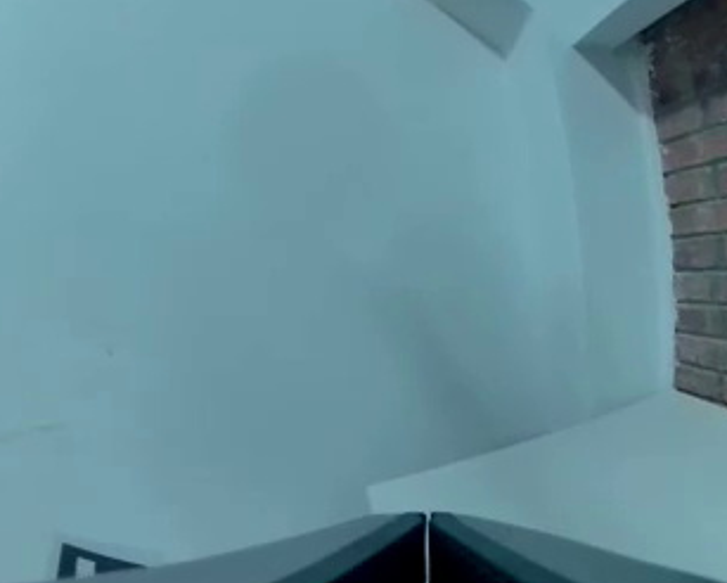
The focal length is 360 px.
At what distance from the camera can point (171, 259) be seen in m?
0.608

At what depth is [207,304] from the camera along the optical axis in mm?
611

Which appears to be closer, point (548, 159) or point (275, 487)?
point (548, 159)

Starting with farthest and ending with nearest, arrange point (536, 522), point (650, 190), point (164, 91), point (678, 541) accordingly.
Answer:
point (164, 91), point (650, 190), point (536, 522), point (678, 541)

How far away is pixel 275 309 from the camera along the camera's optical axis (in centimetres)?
61.7

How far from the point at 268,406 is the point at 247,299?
18.9cm

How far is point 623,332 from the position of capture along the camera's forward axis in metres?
0.507

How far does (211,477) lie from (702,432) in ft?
2.757

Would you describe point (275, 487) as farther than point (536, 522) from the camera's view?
Yes

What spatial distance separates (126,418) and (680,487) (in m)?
0.877

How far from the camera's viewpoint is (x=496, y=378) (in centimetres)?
64.0

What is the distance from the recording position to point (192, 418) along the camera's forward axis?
610 millimetres

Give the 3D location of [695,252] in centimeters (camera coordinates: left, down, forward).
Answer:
(-54.1, -8.7, 44.3)

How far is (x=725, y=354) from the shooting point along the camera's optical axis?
38.6cm

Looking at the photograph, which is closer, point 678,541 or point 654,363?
point 678,541

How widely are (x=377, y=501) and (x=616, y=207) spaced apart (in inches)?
23.54

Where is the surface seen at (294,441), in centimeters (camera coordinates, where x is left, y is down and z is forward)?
(13.2, 26.9, 62.0)

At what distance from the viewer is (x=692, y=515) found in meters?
0.226

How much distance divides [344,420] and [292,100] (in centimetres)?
57.5

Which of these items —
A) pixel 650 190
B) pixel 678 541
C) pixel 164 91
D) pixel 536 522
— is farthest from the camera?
pixel 164 91

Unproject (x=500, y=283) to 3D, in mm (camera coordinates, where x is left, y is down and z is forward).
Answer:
(-256, -20, 639)

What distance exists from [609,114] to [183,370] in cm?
86.0

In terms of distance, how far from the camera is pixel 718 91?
0.350 meters
